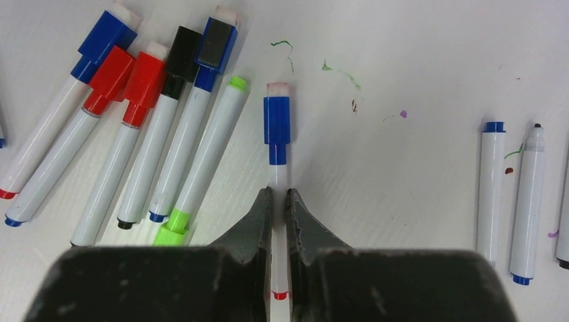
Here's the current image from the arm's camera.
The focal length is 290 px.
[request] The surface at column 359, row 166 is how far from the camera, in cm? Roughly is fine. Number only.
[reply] 15
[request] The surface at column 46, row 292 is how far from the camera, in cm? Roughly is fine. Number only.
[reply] 3
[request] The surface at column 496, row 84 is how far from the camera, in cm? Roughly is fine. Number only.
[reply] 15
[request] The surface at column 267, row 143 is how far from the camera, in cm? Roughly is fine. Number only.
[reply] 14
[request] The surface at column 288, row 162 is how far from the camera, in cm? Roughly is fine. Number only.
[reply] 15
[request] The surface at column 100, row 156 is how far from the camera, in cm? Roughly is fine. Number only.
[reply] 15
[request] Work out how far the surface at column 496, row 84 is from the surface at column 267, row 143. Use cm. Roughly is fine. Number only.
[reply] 12
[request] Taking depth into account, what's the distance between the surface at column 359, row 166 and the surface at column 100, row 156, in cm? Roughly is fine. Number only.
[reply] 14
